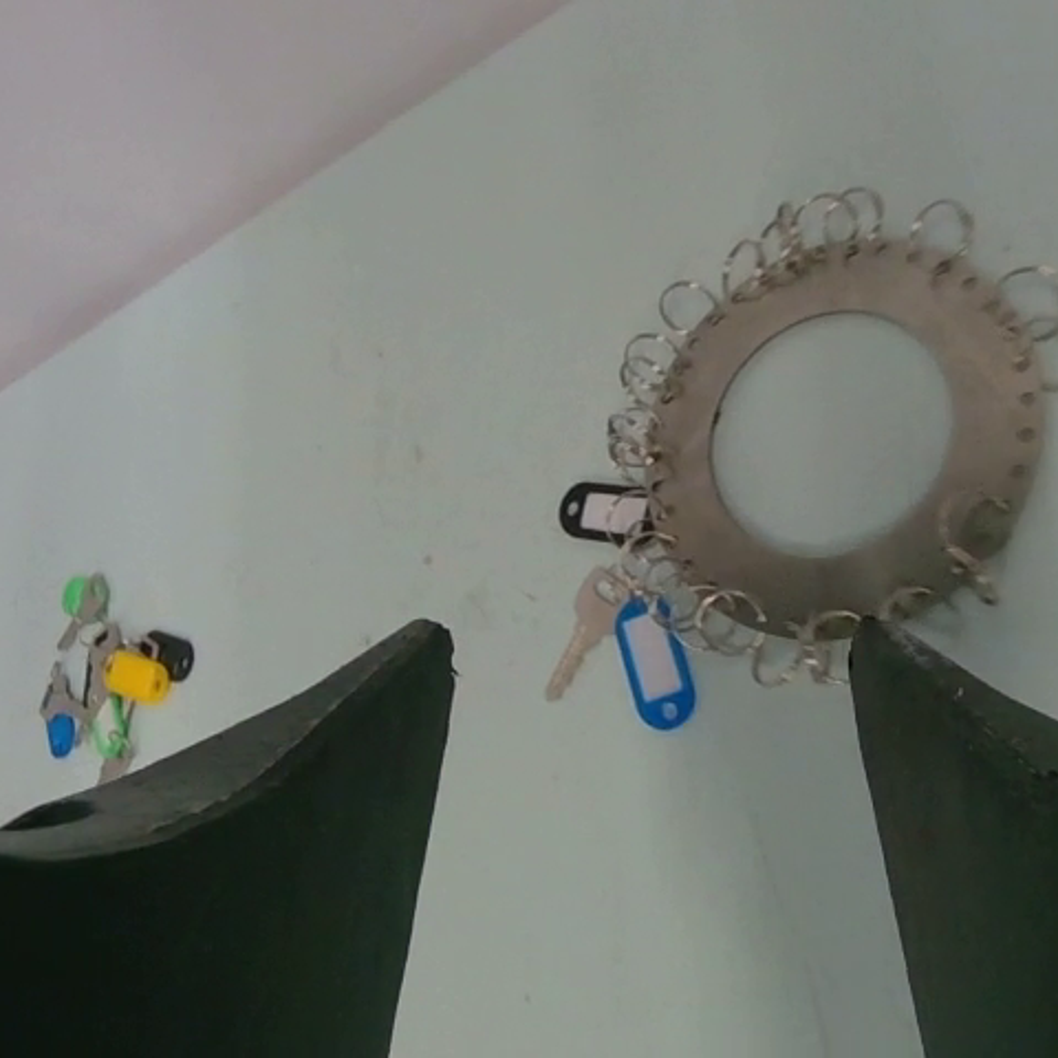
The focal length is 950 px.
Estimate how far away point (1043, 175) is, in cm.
29.9
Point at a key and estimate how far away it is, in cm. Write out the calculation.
Position in the image: (598, 596)
Opposite edges: (558, 699), (611, 571)
Apparent size = √((611 - 558)² + (699 - 571)²) = 139 px
Real size ≈ 5.2 cm
Depth = focal length · real size / apparent size = 950 · 5.2 / 139 = 35.5 cm
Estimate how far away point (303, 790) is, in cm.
8.6
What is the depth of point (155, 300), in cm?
58.6
